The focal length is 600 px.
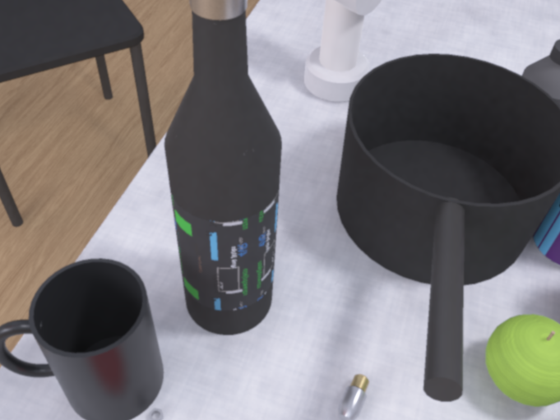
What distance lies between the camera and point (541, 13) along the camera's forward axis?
863 millimetres

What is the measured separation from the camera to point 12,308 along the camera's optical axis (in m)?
1.40

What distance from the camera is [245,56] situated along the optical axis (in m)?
0.33

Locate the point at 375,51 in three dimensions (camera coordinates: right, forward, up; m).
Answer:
(0.125, 0.782, 0.209)

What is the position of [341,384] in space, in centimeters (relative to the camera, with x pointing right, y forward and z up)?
(4.9, 48.0, -13.9)

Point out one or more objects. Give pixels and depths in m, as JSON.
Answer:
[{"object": "pot", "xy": [460, 156], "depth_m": 0.653}, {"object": "bottle", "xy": [224, 163], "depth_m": 0.357}, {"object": "mug", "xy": [87, 324], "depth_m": 0.466}]

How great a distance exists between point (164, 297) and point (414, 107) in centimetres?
32.4

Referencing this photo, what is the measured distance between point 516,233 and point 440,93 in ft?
0.62

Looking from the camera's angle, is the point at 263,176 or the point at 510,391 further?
the point at 510,391

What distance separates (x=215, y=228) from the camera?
1.298ft

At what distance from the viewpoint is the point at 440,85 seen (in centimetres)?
61.0

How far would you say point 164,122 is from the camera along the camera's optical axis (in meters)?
1.84

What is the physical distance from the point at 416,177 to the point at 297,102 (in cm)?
17.4

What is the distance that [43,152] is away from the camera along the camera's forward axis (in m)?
1.73

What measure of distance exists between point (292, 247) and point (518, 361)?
22.0cm

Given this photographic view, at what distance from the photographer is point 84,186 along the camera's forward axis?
5.409 feet
